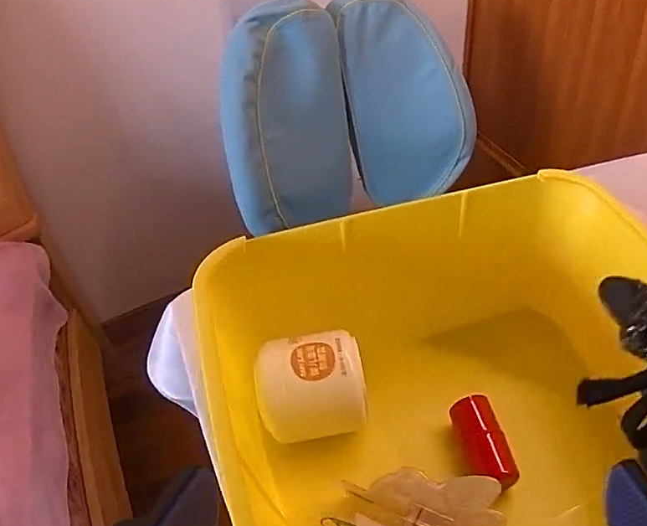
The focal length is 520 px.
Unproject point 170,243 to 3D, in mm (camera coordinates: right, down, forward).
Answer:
(-388, -56, 1259)

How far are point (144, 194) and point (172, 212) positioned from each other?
0.296 ft

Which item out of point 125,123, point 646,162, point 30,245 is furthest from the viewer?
point 125,123

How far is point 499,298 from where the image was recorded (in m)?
0.34

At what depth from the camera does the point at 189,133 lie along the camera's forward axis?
110.4cm

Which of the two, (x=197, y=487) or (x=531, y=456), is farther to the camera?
(x=531, y=456)

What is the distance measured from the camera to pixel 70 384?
0.91m

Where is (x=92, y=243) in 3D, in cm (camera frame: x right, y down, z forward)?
(-56.2, -6.1, 115.8)

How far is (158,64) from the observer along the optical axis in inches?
38.26

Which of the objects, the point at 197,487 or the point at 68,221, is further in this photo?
the point at 68,221

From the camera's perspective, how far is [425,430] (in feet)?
0.95

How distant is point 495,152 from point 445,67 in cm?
48.4

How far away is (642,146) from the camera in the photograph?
31.02 inches

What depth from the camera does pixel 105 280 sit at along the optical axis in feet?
4.04

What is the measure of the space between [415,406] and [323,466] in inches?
2.71

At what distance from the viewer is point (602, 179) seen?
0.48m

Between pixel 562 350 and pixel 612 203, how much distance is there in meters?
0.12

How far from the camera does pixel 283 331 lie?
29.0 cm

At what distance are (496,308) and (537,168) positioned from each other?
87.7cm

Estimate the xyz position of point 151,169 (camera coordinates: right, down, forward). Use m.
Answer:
(-0.396, -0.217, 1.116)

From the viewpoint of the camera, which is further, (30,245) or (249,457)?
(30,245)

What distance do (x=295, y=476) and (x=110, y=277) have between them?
1.10 m

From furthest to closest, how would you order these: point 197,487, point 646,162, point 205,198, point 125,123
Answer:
point 205,198 → point 125,123 → point 646,162 → point 197,487
